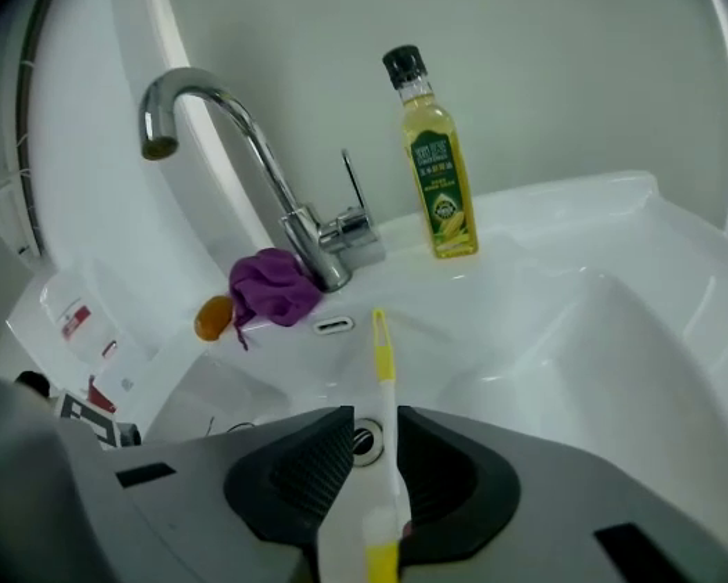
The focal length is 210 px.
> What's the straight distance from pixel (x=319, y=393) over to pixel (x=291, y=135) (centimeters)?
47.6 centimeters
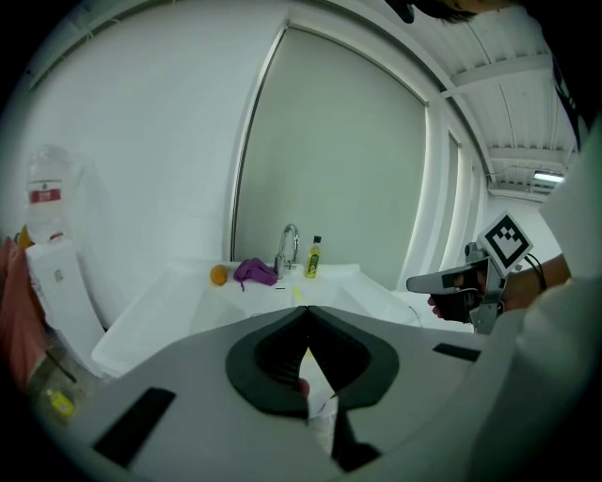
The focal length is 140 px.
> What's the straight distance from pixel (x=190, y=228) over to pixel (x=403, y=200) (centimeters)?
146.6 centimeters
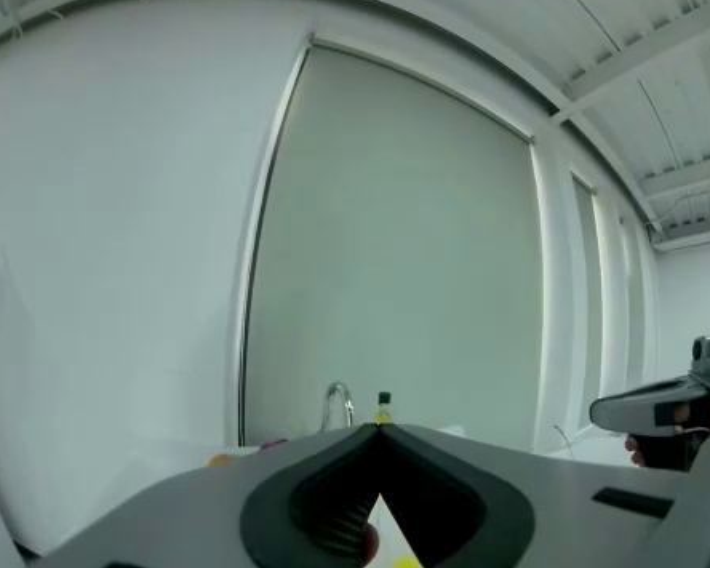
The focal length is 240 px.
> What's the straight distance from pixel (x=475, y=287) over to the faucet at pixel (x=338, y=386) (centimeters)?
82.3 centimeters
